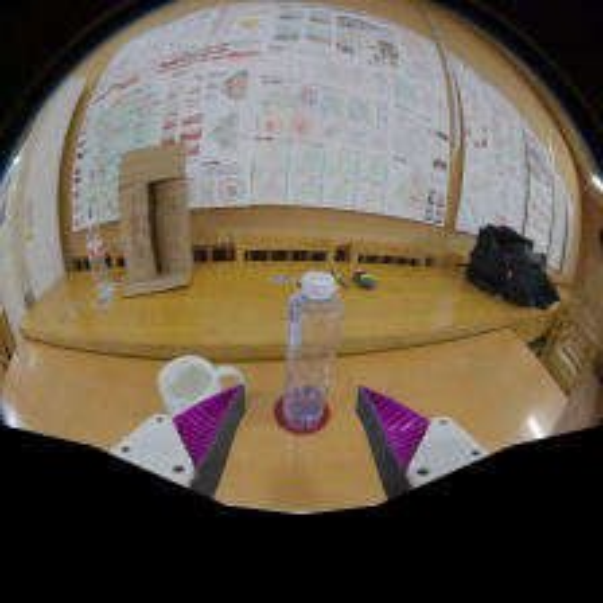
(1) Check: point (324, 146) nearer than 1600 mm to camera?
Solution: Yes
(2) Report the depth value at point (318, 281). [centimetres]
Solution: Somewhere near 22.6 cm.
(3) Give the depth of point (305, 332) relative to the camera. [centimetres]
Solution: Its depth is about 23.5 cm.
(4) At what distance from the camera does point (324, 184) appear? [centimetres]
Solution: Close to 74.9 cm.
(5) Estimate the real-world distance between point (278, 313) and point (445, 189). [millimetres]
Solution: I'd say 905 mm.
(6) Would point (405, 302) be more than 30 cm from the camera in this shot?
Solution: Yes
